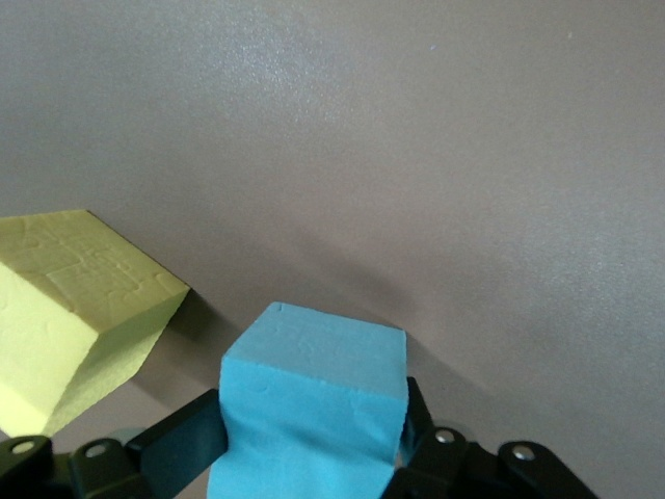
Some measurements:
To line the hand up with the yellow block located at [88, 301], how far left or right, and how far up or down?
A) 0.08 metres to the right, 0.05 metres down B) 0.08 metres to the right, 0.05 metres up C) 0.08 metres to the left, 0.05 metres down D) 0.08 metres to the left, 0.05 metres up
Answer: D
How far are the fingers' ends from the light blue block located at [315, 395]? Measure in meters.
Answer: 0.04 metres
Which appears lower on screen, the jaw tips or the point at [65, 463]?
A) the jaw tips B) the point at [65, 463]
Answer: B
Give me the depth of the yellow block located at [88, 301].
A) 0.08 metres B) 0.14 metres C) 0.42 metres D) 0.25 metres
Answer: B
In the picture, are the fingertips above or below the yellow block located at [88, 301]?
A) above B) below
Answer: B
